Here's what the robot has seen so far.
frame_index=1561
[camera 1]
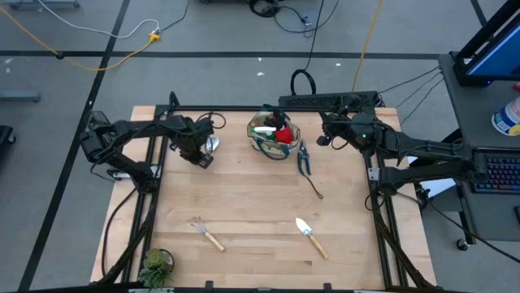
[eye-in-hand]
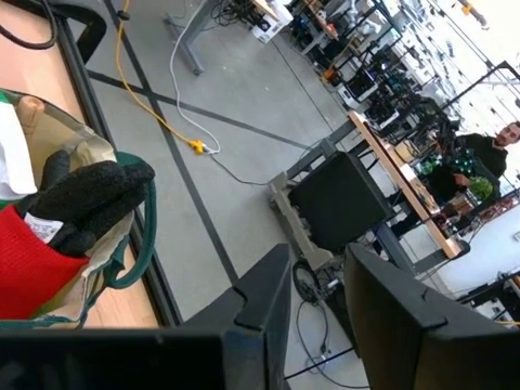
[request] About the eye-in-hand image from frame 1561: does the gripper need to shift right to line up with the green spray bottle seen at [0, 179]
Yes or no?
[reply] No
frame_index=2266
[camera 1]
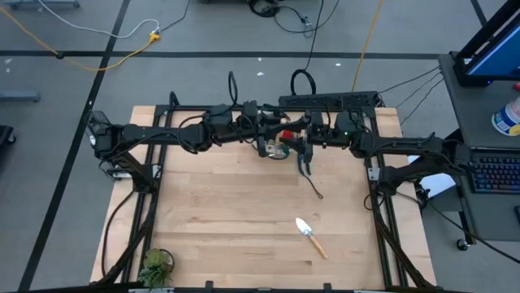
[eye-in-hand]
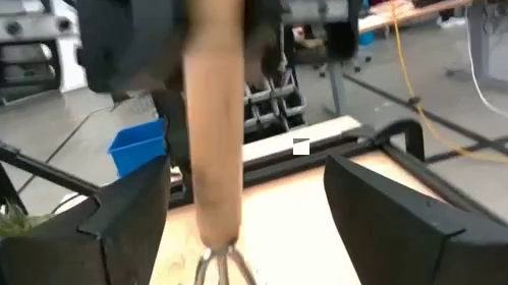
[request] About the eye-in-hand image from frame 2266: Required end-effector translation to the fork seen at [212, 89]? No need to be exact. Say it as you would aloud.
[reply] Eleven millimetres left, thirty millimetres up, eight millimetres back
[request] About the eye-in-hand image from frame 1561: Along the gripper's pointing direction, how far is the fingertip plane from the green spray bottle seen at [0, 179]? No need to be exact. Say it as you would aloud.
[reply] One hundred twenty-six millimetres
